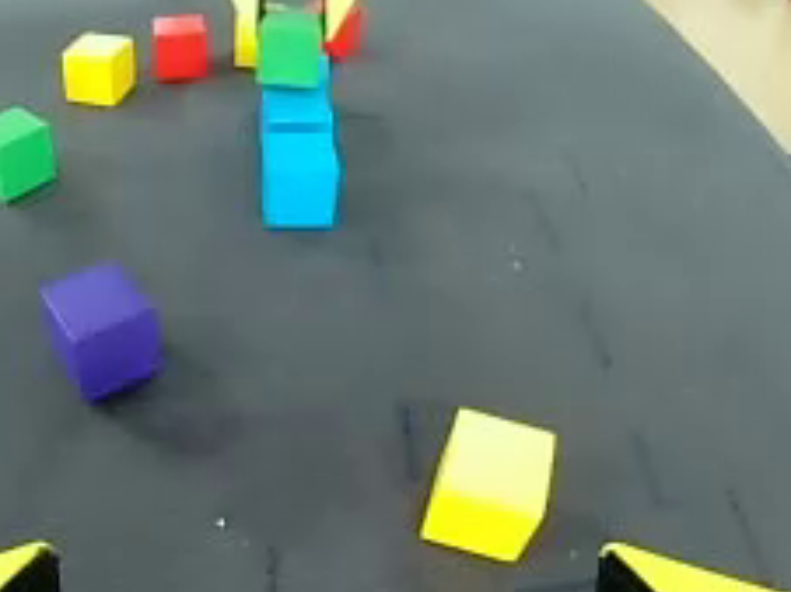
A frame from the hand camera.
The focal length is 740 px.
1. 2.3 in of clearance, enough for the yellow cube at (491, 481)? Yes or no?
Yes.
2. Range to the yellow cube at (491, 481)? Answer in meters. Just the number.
0.194
